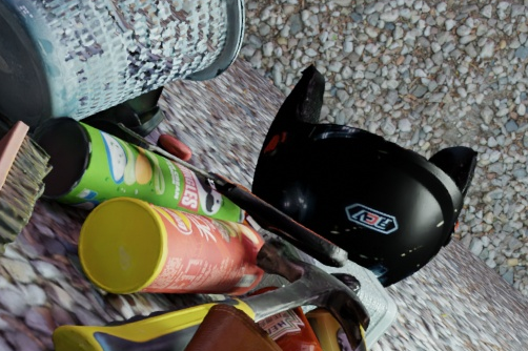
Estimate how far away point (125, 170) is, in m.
0.828
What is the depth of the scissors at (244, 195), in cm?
84.0
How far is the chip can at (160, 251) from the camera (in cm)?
79.6
